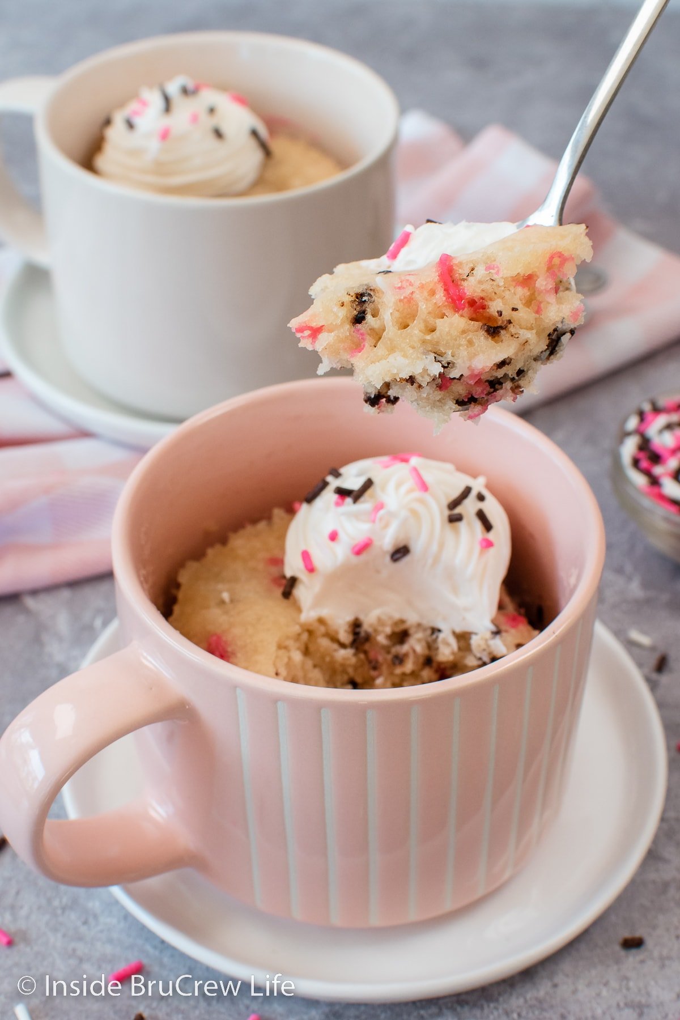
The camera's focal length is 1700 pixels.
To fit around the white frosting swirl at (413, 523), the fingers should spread 5.0 centimetres.
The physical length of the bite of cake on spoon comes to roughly 6.1 centimetres.
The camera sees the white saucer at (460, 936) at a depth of 36.0 centimetres.
